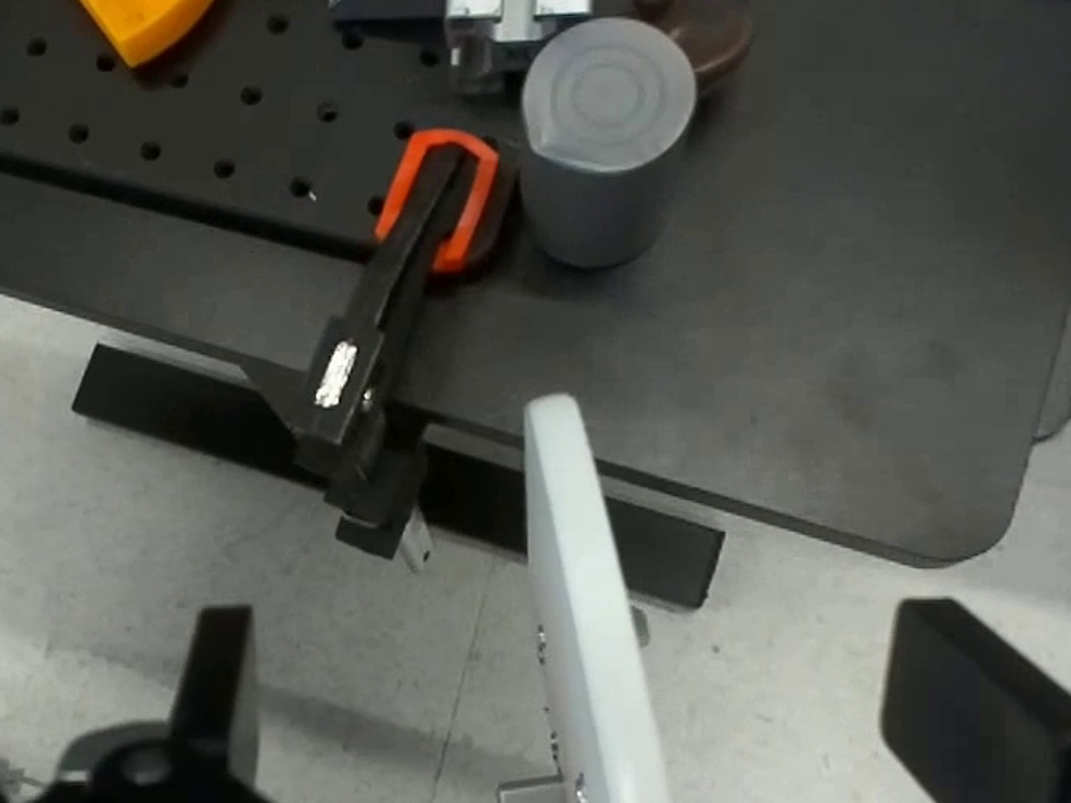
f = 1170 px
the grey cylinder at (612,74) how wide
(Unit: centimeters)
around 4.0 cm
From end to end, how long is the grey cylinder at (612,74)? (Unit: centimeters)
around 6.9 cm
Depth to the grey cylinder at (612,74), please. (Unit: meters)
around 0.302 m
